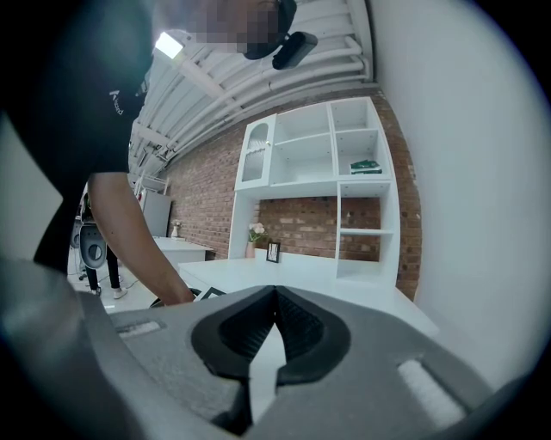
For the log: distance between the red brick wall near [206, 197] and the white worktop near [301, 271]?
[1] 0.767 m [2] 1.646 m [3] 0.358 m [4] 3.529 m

[2]

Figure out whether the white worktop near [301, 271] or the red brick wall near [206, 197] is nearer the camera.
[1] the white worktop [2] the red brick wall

[1]

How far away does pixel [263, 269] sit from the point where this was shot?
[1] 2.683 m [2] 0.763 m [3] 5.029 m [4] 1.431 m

[2]

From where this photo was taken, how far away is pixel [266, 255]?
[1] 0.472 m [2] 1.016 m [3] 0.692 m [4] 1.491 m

[2]

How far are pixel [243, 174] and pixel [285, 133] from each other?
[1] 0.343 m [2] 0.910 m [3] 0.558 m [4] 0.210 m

[3]

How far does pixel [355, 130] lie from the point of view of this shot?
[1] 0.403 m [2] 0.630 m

[2]

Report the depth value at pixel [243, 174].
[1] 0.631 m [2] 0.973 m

[2]

